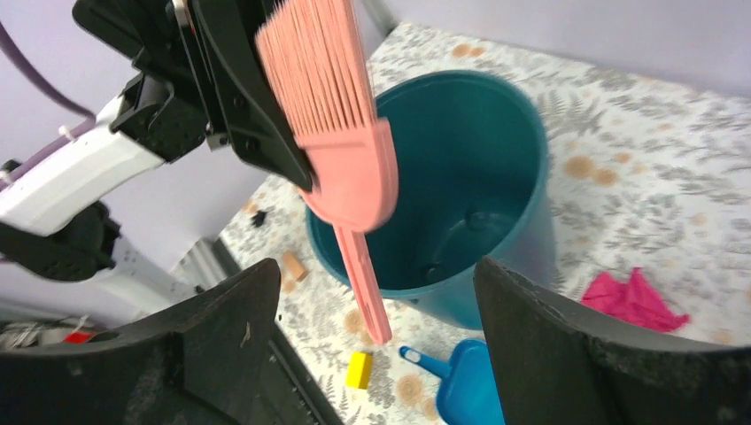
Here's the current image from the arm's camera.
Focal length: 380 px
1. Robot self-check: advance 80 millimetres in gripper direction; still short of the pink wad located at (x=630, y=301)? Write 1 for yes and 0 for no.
1
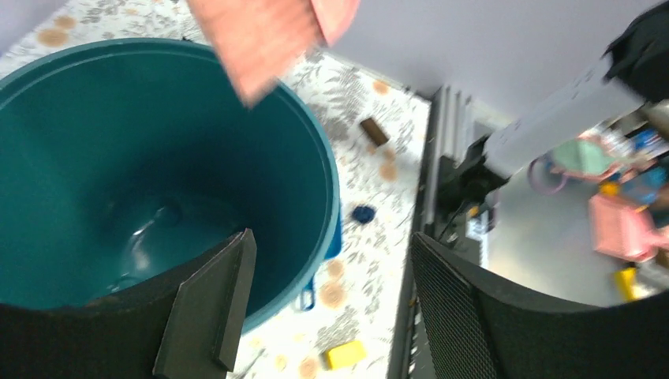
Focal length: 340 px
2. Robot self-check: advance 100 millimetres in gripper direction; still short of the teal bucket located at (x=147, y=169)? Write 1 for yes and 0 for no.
1
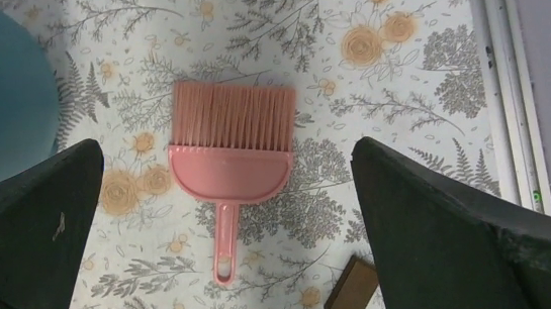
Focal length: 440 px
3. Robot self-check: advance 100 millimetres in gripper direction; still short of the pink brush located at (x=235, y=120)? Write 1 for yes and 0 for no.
1
